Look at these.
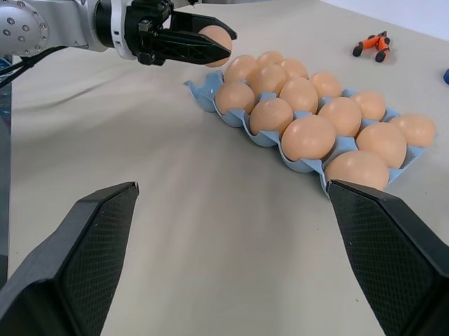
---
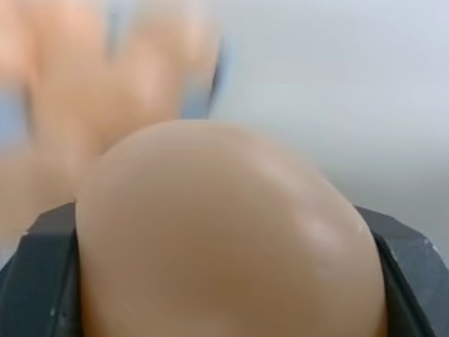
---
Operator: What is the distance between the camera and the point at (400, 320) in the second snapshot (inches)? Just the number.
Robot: 2.7
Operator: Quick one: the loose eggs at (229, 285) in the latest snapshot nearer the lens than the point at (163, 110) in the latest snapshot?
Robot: yes
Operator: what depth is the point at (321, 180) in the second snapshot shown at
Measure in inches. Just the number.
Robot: 3.1
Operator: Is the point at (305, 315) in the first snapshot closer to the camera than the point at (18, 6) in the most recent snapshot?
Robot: yes
